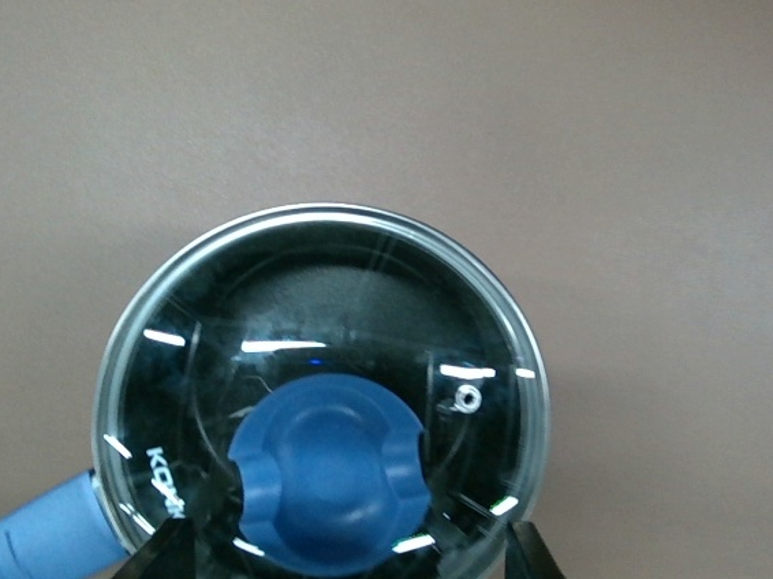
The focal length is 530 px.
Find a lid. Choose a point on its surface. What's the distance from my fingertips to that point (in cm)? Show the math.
Where the fingertips would meet: at (352, 531), depth ≈ 16.4 cm
Lid: at (324, 387), depth ≈ 16.4 cm
Ahead = object depth - fingertip depth = 16.4 - 16.4 = 0.0 cm
Right of the fingertips ≈ -0.8 cm
Down from the fingertips ≈ -4.5 cm
Distance = √(ahead² + right² + down²) = √(0.0² + (-0.8)² + (-4.5)²) = 4.6 cm
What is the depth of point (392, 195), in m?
0.274
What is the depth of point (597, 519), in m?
0.306
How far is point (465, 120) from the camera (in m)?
0.274
